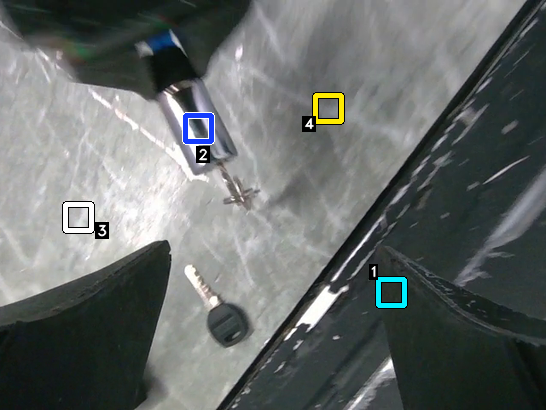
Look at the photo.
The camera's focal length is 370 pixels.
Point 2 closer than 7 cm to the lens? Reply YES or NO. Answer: NO.
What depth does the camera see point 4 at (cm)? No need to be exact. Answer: 24 cm.
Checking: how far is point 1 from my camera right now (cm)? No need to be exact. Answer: 12 cm.
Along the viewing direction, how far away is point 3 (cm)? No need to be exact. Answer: 28 cm.
